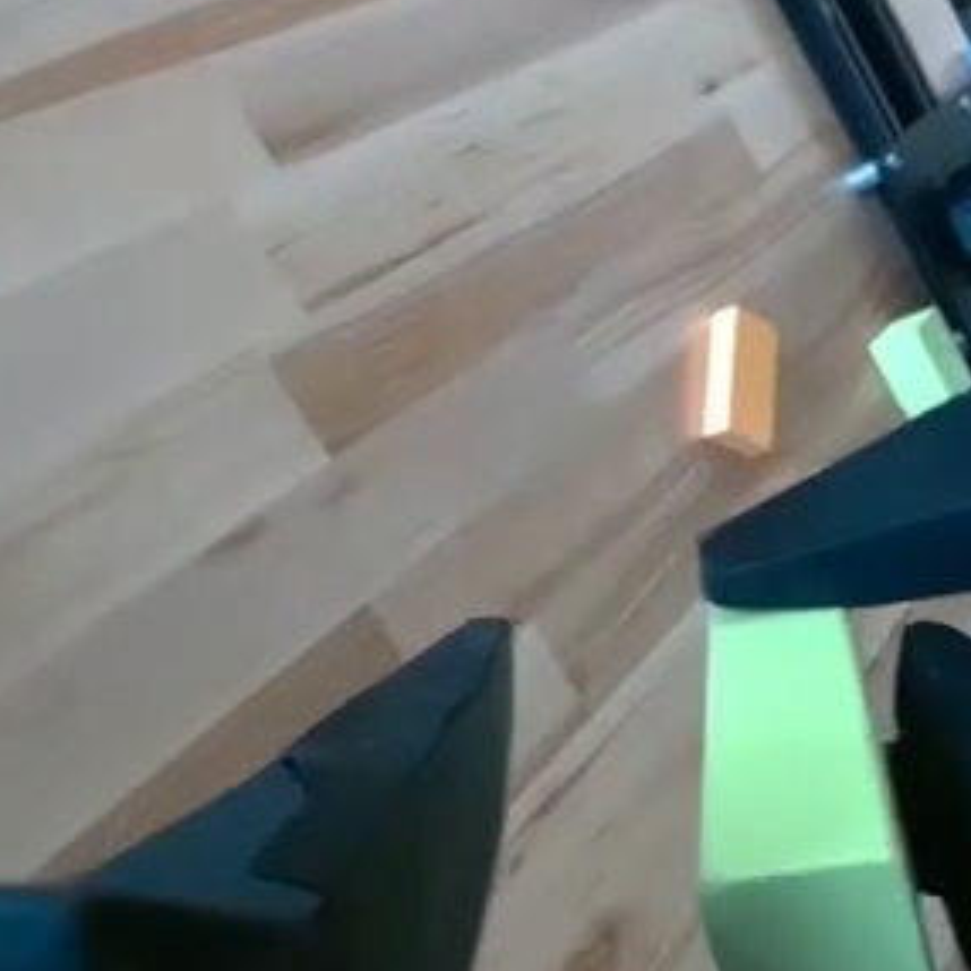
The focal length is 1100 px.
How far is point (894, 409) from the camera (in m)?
0.585
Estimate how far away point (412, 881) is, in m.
0.067
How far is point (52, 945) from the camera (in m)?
0.035
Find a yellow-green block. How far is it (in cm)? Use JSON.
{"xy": [809, 904], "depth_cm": 7.6}
